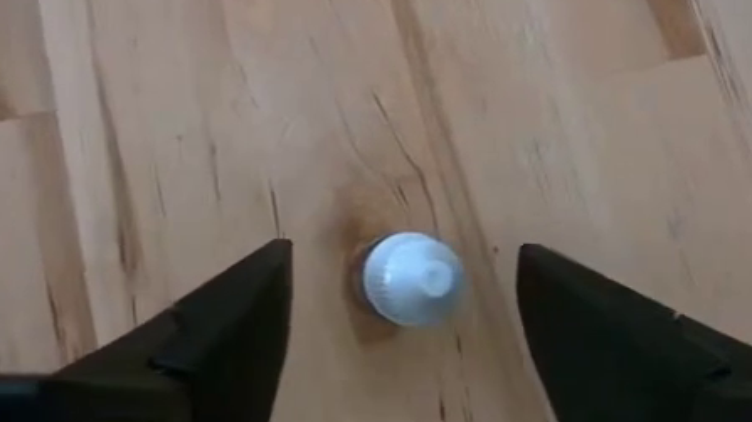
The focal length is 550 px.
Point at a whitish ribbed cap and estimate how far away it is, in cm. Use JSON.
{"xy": [413, 269], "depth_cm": 9.2}
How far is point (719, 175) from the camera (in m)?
0.15
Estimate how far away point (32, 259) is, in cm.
12.5
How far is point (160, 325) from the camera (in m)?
0.07
